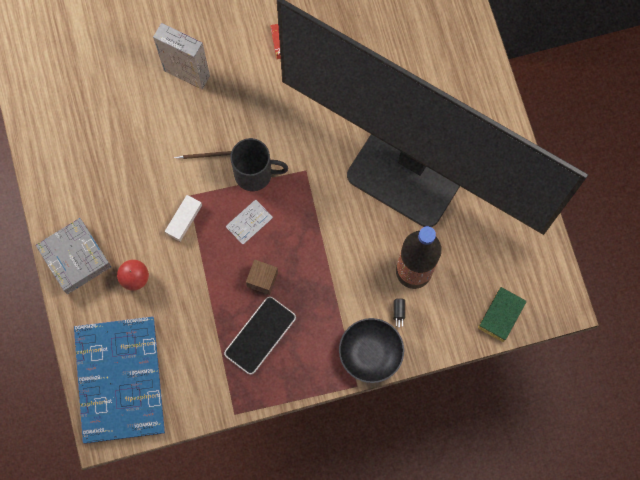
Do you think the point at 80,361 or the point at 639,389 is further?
the point at 639,389

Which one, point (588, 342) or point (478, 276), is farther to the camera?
point (588, 342)

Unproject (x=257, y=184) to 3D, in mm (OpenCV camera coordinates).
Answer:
(-130, -115, 2461)

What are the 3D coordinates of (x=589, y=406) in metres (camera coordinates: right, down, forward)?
(0.726, 0.449, 3.196)

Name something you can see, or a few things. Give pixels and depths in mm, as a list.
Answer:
- phone (260,335): 2418 mm
- box (73,256): 2427 mm

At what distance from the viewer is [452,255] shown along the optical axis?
2471 mm

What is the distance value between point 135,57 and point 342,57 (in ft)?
2.07

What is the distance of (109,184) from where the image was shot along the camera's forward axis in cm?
250.6

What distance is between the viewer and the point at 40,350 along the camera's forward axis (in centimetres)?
322.6

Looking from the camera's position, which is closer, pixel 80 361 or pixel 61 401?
pixel 80 361

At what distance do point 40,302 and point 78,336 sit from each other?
0.89m

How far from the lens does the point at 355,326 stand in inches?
94.65

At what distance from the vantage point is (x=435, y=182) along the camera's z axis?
2500 millimetres

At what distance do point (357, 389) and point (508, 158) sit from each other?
1.947ft

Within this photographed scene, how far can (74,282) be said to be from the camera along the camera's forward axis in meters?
2.41

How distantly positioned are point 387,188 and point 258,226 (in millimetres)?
283

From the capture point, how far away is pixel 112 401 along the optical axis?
2381mm

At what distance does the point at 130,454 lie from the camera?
236.7cm
